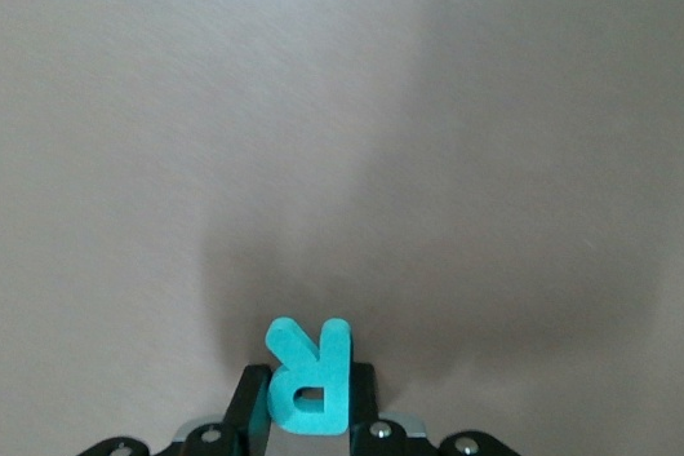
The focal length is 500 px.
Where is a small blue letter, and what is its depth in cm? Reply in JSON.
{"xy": [307, 367], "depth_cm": 14.8}
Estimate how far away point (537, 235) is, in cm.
15.2
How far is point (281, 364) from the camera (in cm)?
15.4
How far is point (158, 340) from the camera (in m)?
0.159
